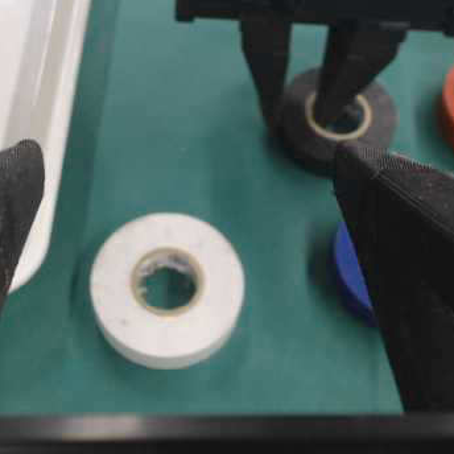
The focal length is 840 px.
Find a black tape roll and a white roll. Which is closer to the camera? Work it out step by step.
Black tape roll: pixel (310, 144), depth: about 46.3 cm
White roll: pixel (157, 338), depth: about 40.0 cm
Compare the depths: 40.0 < 46.3
Closer to the camera: white roll
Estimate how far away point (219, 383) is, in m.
0.407
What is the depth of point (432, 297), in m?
0.133
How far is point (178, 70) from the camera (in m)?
0.506
